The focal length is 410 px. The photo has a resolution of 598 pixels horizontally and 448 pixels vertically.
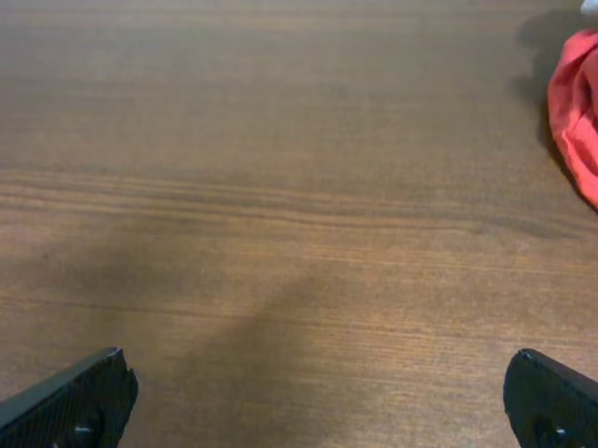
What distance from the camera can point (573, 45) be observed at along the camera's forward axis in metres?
0.343

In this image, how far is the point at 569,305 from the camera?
0.742 ft

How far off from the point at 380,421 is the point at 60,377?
0.530 ft

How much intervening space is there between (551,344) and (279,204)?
0.186m

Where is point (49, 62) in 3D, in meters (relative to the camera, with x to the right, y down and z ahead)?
(-0.255, -0.165, 0.422)

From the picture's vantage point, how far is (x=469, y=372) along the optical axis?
207 mm

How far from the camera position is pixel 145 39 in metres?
0.444

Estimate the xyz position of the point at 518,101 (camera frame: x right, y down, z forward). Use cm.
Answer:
(19.5, -10.9, 34.7)

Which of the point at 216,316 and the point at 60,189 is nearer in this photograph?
the point at 216,316

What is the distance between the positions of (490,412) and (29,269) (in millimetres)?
282

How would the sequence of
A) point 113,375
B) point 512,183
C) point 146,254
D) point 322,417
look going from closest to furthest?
point 113,375, point 322,417, point 146,254, point 512,183

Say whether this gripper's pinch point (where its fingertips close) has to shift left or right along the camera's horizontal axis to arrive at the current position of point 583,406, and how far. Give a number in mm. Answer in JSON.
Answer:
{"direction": "right", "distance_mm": 45}

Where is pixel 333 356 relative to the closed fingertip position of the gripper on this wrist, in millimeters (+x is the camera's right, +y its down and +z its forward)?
(14, 37, 123)

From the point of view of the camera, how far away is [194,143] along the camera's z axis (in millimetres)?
331

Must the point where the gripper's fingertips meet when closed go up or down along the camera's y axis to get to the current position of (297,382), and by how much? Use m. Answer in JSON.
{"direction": "down", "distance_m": 0.048}

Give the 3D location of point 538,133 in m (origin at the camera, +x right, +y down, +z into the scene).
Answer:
(0.197, -0.074, 0.320)

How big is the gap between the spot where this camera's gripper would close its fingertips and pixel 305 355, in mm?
129

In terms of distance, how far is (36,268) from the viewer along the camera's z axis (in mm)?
264

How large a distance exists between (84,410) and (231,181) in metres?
0.234

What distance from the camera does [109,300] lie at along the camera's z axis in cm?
24.7

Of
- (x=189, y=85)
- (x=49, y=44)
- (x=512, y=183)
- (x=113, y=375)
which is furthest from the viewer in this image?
(x=49, y=44)

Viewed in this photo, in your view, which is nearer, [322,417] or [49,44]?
[322,417]

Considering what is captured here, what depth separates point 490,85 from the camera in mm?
363

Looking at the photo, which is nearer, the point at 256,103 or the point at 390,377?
the point at 390,377

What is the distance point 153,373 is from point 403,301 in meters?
0.143

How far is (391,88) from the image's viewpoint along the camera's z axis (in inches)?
14.39

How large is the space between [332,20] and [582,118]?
0.283 meters
